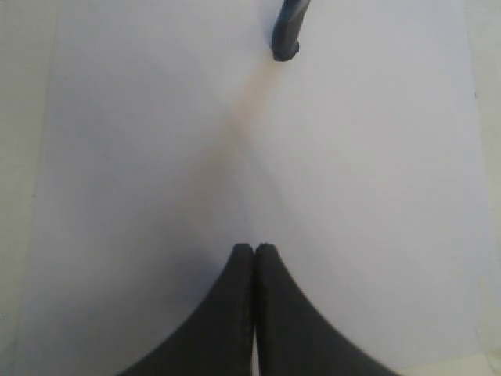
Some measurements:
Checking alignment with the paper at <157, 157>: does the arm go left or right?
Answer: left
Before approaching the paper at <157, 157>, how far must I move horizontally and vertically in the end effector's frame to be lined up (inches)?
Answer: left: 1.3 / up: 1.1
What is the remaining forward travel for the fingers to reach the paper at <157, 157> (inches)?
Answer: 1.1
